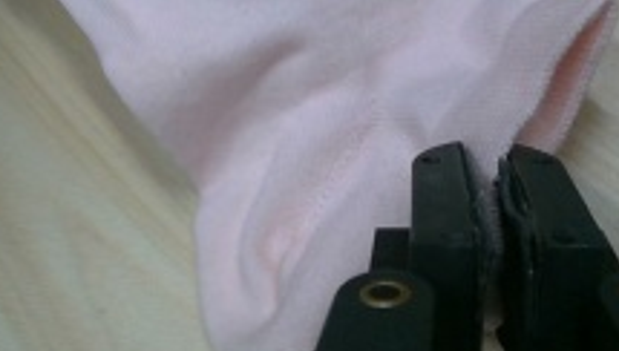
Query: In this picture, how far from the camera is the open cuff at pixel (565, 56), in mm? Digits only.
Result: 105
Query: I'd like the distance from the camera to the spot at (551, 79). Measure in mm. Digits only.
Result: 103
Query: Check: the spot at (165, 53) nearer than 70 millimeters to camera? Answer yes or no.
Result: no
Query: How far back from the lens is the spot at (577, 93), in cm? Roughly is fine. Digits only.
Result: 11
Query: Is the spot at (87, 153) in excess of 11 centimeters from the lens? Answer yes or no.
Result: yes
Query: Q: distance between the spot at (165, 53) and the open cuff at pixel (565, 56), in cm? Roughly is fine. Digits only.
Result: 8
